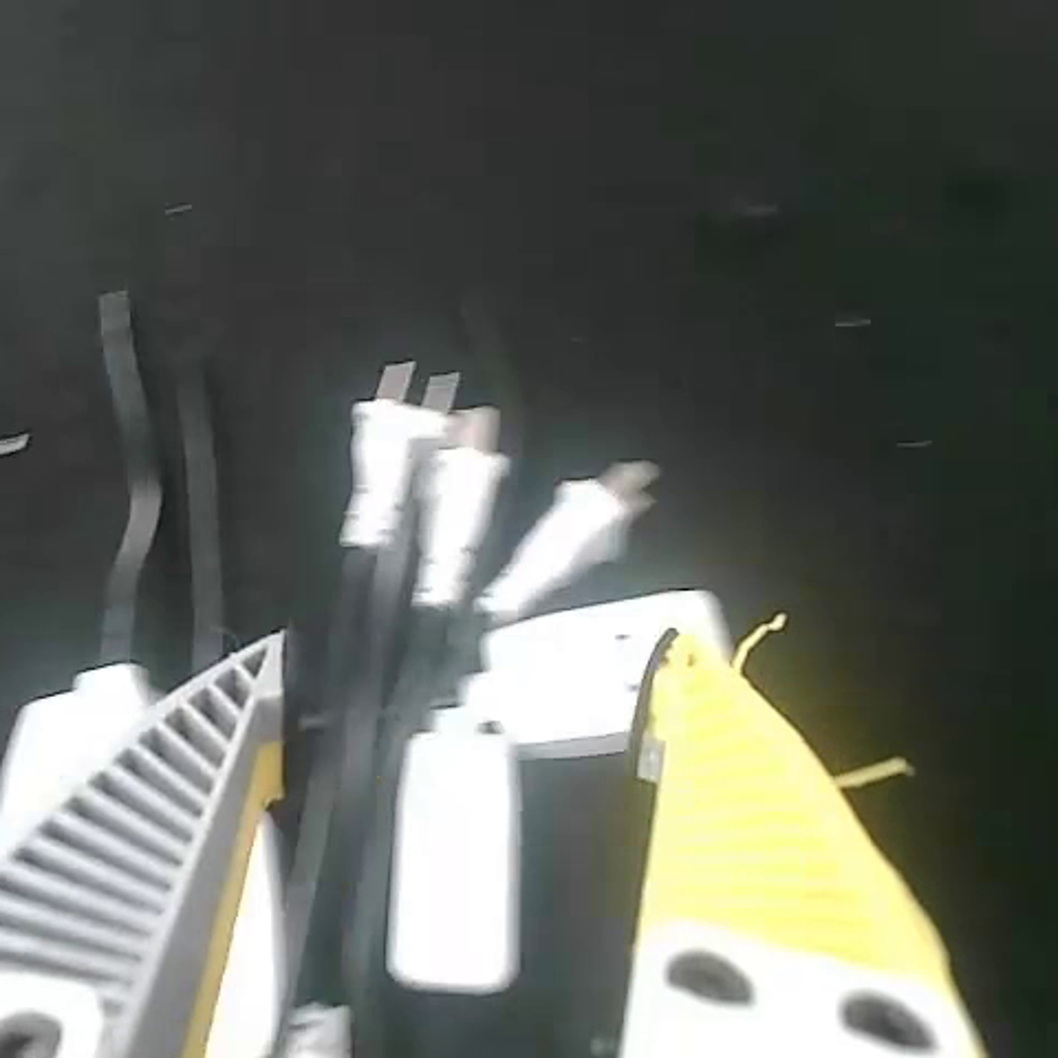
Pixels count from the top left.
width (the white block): 26 mm
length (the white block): 56 mm
